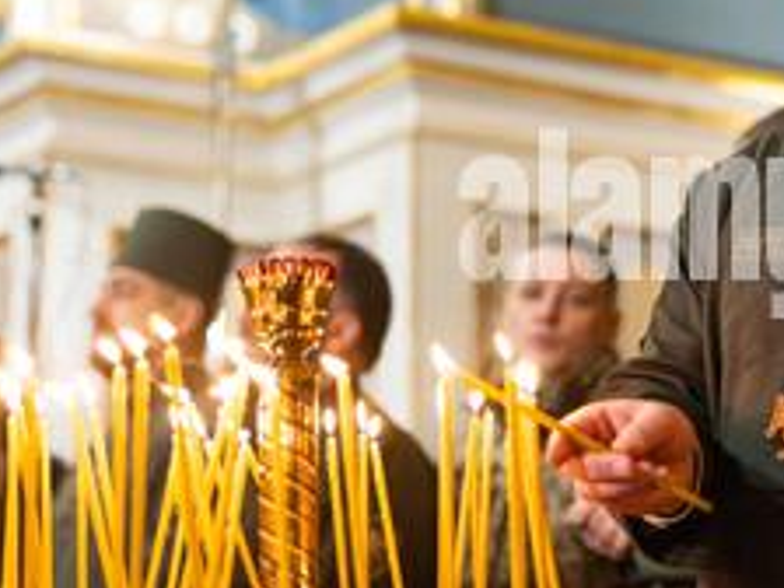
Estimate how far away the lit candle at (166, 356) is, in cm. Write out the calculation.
Edges: (155, 313), (164, 391)
Physical size ≈ 8.0 cm
Size in the image = sqrt((164 - 155)^2 + (391 - 313)^2) = 79 px
Focal length ≈ 2240 px
Distance from the camera = focal length * physical size / size in the image = 2240 * 8.0 / 79 = 226.8 cm
